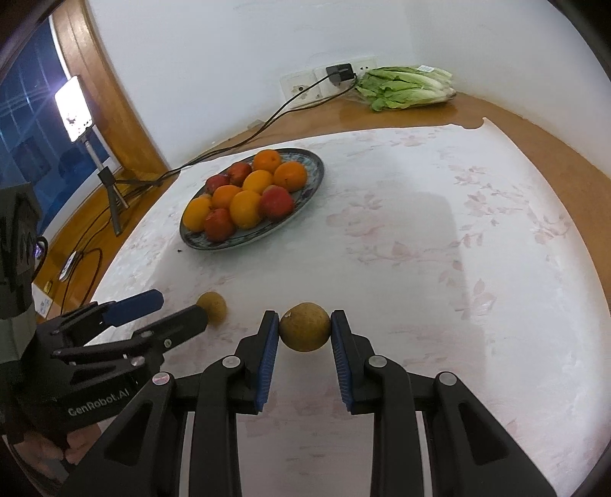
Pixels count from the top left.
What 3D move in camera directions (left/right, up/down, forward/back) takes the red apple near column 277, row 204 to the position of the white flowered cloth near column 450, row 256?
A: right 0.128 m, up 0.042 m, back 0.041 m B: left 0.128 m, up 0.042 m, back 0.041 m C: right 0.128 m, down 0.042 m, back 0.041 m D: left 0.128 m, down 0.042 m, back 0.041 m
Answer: C
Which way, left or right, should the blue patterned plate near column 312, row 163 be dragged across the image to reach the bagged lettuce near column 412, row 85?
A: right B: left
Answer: A
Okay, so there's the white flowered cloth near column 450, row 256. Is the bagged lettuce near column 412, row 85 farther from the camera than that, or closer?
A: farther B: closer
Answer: A
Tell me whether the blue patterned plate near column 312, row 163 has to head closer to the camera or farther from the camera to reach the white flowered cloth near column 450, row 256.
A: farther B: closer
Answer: B
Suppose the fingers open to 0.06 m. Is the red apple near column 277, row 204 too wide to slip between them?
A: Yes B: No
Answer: B
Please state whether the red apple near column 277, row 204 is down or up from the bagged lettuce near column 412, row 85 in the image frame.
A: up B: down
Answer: B
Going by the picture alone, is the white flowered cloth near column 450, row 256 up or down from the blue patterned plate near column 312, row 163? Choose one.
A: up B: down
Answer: B
